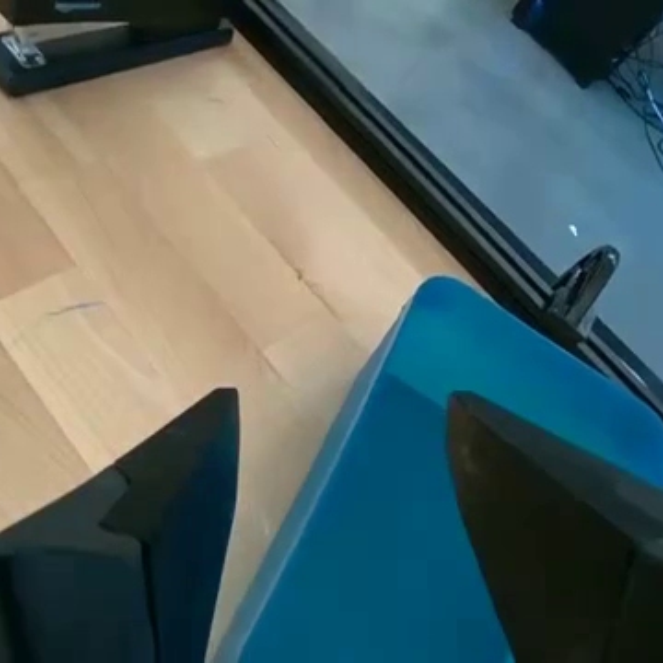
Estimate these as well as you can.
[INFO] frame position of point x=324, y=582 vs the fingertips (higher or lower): lower
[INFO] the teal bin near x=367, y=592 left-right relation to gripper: right
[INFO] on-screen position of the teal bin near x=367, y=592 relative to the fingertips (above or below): below
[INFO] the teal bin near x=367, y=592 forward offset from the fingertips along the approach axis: 3.4 in
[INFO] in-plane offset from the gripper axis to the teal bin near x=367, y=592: right: 0.9 in and down: 4.8 in
